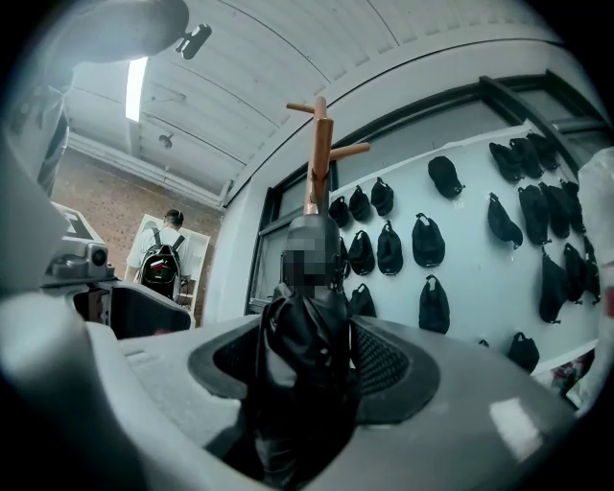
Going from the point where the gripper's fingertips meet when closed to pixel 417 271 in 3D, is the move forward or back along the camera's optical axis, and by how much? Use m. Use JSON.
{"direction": "forward", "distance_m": 0.467}

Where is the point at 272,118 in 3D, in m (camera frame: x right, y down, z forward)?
(-0.359, -1.356, 1.233)

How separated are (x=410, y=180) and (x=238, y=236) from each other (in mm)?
1568

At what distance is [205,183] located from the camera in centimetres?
213.1

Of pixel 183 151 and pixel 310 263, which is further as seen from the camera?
pixel 183 151

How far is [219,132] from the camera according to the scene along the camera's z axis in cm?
133.5

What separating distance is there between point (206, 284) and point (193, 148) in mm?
1967

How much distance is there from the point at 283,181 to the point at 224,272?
1289 mm

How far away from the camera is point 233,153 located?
65.00 inches

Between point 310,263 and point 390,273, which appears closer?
point 310,263

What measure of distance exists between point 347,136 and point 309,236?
1481mm

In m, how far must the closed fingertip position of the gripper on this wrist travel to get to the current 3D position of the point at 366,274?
0.73

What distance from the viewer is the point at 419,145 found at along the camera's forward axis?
756 mm

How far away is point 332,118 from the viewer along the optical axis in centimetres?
99.6

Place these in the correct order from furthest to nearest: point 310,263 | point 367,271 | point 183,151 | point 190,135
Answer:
point 183,151 → point 190,135 → point 367,271 → point 310,263

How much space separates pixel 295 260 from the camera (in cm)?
8.6

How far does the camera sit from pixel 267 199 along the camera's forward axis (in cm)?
183.4

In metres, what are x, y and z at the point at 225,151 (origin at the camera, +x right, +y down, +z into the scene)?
(-1.078, -1.270, 1.595)

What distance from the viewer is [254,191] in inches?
68.43

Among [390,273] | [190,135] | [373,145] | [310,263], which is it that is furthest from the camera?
[190,135]

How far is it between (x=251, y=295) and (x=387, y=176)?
155.5 centimetres

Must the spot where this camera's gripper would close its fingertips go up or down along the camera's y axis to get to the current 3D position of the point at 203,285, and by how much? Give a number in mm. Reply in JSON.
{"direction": "down", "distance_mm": 529}

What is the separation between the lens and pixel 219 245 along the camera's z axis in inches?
78.09

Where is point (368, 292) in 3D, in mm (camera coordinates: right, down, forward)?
(319, 236, 699)

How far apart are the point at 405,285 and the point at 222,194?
255.8 cm

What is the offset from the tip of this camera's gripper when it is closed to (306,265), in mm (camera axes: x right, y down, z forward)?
(7, -42, -23)

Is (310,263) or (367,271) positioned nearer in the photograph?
(310,263)
